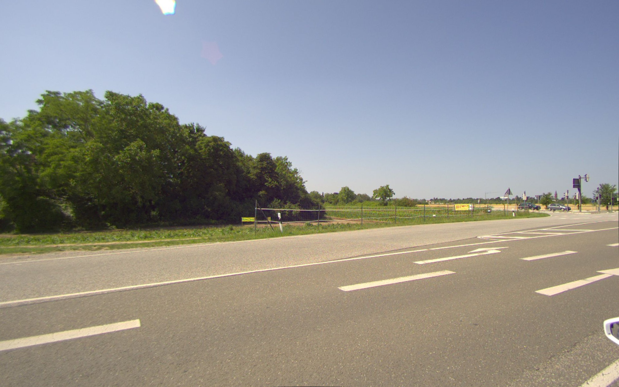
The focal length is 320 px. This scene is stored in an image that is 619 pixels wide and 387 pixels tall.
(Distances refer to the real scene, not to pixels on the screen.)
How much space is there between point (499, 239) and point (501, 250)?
2659 mm

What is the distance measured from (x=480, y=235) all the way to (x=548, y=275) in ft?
21.0

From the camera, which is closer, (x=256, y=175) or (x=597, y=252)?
(x=597, y=252)

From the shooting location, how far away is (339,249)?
8.84 m

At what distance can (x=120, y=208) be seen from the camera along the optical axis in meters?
38.7

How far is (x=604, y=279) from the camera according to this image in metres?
5.85

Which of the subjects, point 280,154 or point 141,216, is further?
point 280,154

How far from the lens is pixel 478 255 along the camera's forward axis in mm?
8129

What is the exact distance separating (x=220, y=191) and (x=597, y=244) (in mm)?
37707

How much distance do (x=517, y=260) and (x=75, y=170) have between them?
41.9m

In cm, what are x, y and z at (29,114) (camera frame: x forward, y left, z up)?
(3956, 3514, 968)

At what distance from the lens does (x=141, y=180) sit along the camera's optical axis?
3575 centimetres

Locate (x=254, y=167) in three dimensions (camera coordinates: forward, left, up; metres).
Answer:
(49.99, 9.01, 4.29)

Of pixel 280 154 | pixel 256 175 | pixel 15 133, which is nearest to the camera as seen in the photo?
pixel 15 133

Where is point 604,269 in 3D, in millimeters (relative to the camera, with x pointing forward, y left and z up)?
(6852, -6314, -1534)

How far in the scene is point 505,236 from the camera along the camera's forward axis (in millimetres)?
12219

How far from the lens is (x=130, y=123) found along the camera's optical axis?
118ft

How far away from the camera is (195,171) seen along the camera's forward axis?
141 feet

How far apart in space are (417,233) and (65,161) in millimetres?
33535

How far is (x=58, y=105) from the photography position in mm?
33768

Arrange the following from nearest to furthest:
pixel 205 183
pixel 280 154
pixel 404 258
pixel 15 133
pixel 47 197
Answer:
pixel 404 258
pixel 15 133
pixel 47 197
pixel 205 183
pixel 280 154

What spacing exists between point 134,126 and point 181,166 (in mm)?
11421

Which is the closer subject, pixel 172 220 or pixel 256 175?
pixel 172 220
